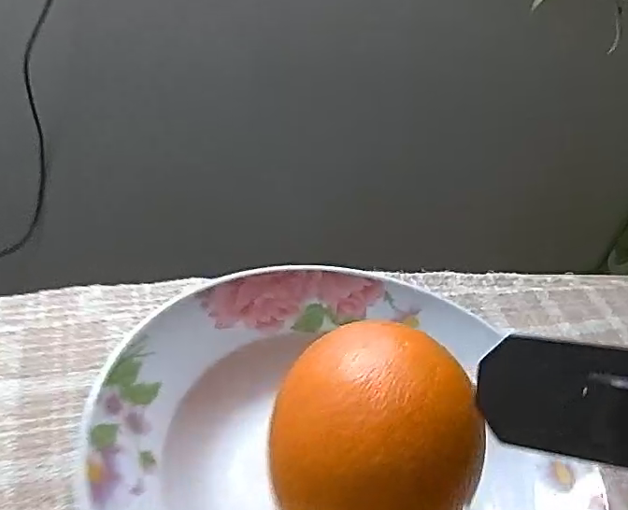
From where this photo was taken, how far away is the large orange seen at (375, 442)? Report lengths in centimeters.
13.4 cm from the camera.
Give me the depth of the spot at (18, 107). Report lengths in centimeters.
Somewhere near 43.5 cm.
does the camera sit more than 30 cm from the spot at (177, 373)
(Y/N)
N
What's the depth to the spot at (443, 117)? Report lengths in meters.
Looks like 0.599 m.
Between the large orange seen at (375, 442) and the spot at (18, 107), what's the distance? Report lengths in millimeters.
Close to 438 mm.
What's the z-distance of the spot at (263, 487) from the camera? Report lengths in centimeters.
It's 18.0 cm away.
